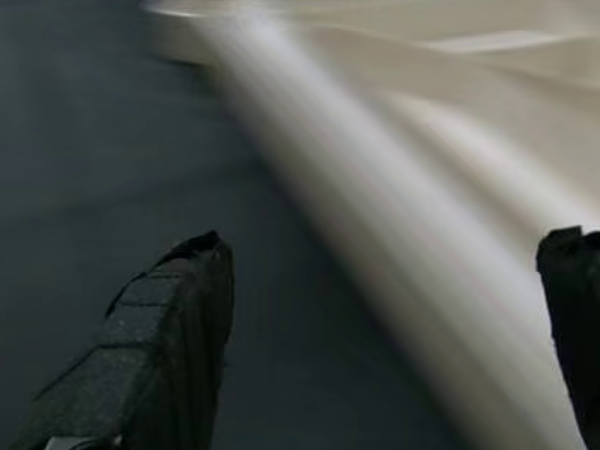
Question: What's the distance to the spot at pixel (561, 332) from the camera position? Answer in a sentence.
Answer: The spot at pixel (561, 332) has a depth from the camera of 9.1 centimeters.

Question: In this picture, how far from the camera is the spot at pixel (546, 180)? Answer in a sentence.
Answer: The distance between the camera and the spot at pixel (546, 180) comes out to 27.0 centimeters.

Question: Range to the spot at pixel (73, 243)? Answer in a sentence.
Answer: In this image, the depth of the spot at pixel (73, 243) is roughly 25.8 centimeters.

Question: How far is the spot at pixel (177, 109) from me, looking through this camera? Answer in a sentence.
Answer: Looking through the camera, the spot at pixel (177, 109) is about 35.3 centimeters away.

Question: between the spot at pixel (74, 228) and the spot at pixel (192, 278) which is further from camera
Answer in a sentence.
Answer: Of the two, the spot at pixel (74, 228) and the spot at pixel (192, 278), the farther is the spot at pixel (74, 228).

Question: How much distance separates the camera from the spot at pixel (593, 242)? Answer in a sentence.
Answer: Seen from the camera, the spot at pixel (593, 242) lies at a depth of 8.9 centimeters.

